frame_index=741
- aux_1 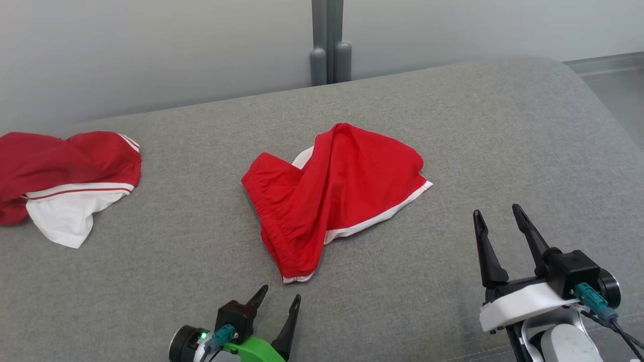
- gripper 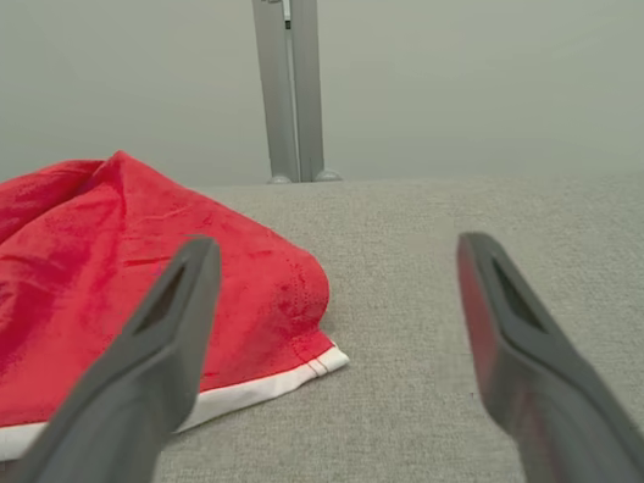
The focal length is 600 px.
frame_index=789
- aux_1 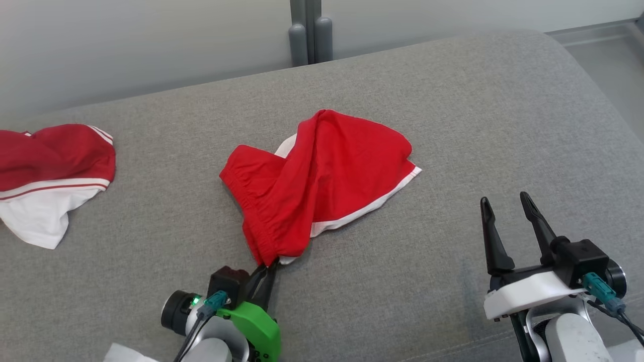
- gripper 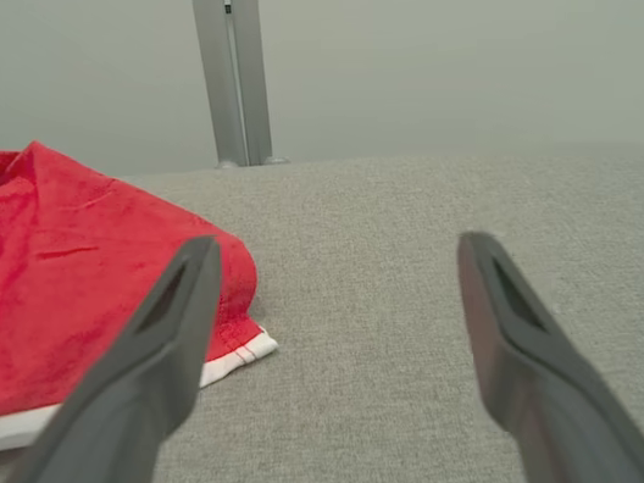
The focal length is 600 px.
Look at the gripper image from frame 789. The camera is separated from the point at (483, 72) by 761 millimetres.
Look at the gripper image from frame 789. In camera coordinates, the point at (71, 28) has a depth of 692 millimetres.
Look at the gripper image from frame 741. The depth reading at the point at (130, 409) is 77 millimetres.
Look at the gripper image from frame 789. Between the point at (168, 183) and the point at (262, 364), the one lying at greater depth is the point at (168, 183).
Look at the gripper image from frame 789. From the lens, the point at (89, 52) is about 707 millimetres away.
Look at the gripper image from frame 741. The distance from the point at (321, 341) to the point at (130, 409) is 224 millimetres.
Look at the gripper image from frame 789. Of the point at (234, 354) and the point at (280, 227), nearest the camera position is the point at (234, 354).
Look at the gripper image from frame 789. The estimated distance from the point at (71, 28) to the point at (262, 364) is 580 millimetres.
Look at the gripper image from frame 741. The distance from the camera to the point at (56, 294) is 277 millimetres.
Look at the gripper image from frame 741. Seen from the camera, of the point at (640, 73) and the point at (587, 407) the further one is the point at (640, 73).
